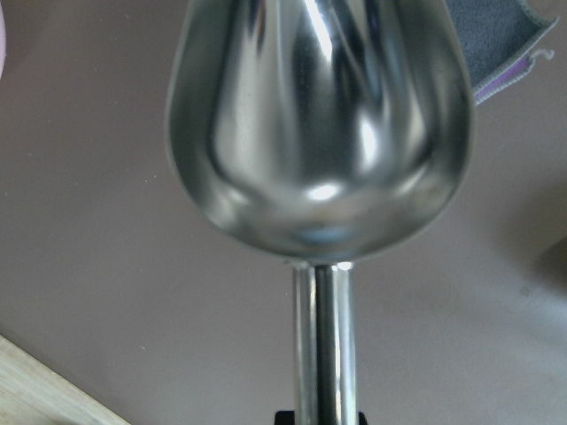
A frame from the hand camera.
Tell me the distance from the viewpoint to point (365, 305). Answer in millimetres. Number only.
402
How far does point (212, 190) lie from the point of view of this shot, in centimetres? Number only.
16.0
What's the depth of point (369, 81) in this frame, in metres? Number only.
0.169
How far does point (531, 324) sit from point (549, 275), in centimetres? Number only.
6.2
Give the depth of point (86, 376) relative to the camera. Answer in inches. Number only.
16.7
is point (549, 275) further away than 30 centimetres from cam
yes
